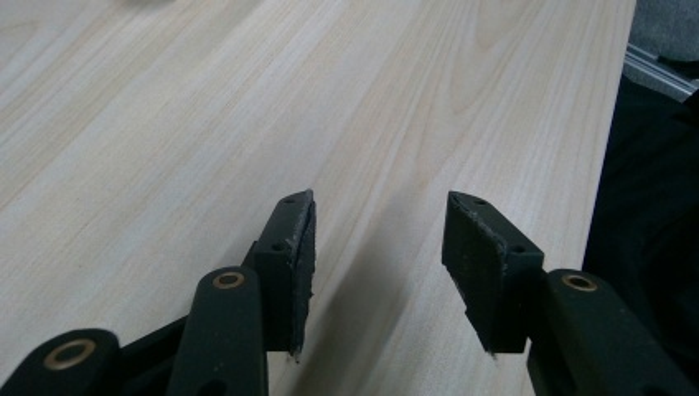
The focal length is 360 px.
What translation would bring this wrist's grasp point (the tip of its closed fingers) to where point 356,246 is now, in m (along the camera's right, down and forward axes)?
(-0.007, 0.010, 0.014)

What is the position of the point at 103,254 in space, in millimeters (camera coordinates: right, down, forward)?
(-80, 18, 115)

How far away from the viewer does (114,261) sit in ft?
0.376

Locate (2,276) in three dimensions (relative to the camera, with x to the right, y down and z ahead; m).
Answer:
(-0.106, 0.024, 0.109)

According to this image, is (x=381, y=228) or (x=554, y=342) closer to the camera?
(x=554, y=342)

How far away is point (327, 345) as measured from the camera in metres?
0.114

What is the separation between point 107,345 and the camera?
5.4 cm

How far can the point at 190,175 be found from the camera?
5.05 inches

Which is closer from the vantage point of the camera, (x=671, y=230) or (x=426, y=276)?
(x=426, y=276)

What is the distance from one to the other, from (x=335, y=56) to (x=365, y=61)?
0.044 ft

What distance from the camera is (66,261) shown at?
4.44 inches

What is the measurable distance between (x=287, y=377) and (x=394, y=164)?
8.4cm

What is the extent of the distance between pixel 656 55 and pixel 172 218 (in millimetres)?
1577

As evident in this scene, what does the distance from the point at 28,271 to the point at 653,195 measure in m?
0.322

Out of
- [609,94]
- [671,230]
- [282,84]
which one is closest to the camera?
[282,84]

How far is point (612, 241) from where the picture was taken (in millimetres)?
213

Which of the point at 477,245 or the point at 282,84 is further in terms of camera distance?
the point at 282,84

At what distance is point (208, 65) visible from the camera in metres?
0.147

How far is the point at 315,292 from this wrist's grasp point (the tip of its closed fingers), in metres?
0.033

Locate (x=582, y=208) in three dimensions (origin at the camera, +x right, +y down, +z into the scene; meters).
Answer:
(0.096, 0.004, 0.146)

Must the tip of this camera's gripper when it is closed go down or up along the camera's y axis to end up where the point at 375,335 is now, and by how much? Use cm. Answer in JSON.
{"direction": "down", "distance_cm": 3.8}

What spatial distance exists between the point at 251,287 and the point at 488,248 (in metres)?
0.050

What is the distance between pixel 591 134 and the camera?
6.36 inches

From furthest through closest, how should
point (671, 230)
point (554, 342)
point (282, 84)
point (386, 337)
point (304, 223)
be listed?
1. point (671, 230)
2. point (282, 84)
3. point (386, 337)
4. point (304, 223)
5. point (554, 342)

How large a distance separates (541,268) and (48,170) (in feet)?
0.501

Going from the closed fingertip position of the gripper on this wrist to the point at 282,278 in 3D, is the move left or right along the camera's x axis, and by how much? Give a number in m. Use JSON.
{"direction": "left", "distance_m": 0.023}

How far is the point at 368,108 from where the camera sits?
150mm
